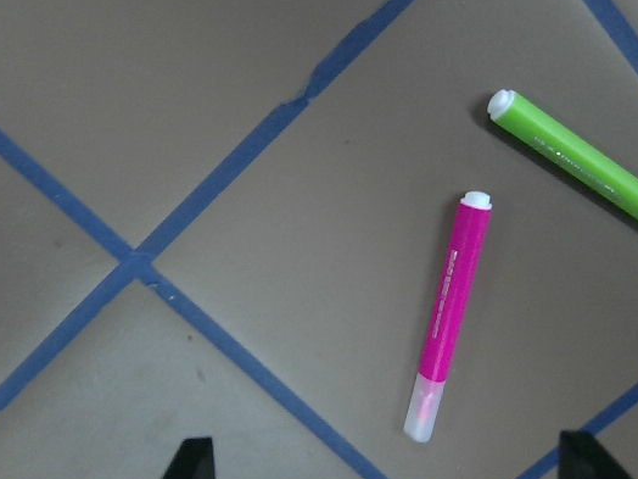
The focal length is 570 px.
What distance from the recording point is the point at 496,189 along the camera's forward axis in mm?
262

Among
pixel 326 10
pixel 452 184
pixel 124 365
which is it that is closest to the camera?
pixel 326 10

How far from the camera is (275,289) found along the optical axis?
0.907 ft

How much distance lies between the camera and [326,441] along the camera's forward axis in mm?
302

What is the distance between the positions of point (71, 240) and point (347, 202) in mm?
131

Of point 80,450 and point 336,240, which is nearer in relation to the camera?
point 336,240

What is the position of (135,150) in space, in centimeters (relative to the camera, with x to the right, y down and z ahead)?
(-8.2, -4.0, 25.7)

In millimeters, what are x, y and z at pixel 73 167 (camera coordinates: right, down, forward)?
(-110, -32, 259)

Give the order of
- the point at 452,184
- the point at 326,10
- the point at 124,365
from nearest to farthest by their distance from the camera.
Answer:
the point at 326,10 < the point at 452,184 < the point at 124,365

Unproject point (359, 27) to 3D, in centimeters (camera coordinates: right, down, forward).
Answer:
(1.7, -9.1, 24.2)

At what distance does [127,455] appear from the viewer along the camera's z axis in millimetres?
303

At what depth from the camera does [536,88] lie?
9.84 inches

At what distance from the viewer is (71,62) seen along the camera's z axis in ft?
0.807

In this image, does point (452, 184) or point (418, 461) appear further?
point (418, 461)

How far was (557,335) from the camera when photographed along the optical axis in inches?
11.16

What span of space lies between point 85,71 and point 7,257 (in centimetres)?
9.6

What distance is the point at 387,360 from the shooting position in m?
0.287

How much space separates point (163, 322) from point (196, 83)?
0.116 metres

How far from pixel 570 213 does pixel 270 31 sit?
0.529ft

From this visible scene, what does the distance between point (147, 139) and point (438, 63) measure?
0.436 feet

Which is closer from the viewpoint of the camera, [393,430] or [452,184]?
[452,184]

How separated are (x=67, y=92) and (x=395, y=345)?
192 mm

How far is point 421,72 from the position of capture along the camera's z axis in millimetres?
248
